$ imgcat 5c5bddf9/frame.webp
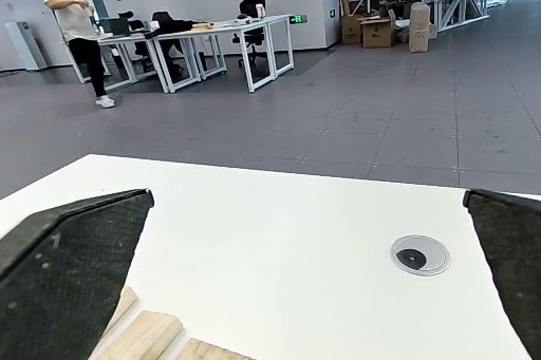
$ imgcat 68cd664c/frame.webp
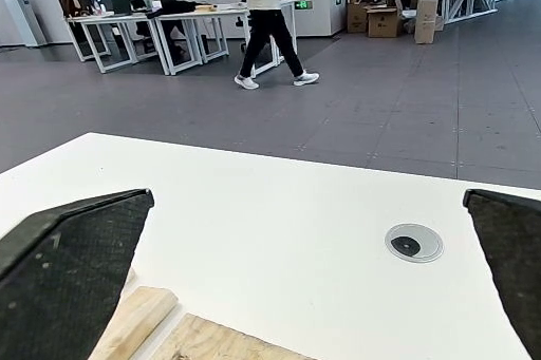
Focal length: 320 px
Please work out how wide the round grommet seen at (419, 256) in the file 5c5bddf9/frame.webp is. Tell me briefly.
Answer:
The round grommet seen at (419, 256) in the file 5c5bddf9/frame.webp: about 5.6 centimeters.
